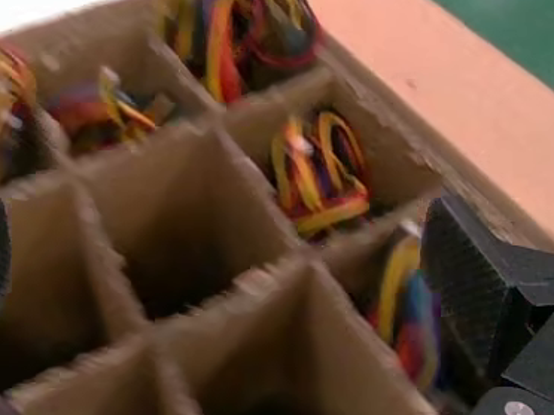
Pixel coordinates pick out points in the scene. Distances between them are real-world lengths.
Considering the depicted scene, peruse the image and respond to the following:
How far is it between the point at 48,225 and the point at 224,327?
0.350 ft

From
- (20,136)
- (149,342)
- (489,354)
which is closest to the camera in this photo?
(489,354)

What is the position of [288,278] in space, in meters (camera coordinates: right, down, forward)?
(0.004, 0.031, 0.292)

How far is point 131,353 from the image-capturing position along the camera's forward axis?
10.07 inches

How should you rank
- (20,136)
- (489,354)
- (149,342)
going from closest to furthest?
(489,354) → (149,342) → (20,136)

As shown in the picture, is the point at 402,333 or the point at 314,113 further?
the point at 314,113

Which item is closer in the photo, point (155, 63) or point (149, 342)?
point (149, 342)

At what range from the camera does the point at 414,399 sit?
0.259 m

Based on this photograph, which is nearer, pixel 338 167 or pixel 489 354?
pixel 489 354

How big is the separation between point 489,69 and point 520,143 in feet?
0.236

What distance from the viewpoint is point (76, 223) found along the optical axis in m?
0.322

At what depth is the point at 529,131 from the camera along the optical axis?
0.360 metres

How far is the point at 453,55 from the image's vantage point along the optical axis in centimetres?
40.5

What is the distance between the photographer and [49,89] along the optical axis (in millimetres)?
369

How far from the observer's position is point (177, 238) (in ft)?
1.250

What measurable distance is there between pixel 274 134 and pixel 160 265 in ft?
0.346

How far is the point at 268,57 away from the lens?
382 mm

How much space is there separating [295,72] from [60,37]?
0.140 meters

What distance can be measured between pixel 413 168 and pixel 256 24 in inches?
4.77

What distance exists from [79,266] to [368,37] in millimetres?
212

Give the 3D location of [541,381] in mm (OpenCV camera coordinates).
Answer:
(35, 23, 95)

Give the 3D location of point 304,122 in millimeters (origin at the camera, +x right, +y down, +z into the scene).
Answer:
(13, -44, 340)

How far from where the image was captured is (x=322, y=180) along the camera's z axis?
325 mm
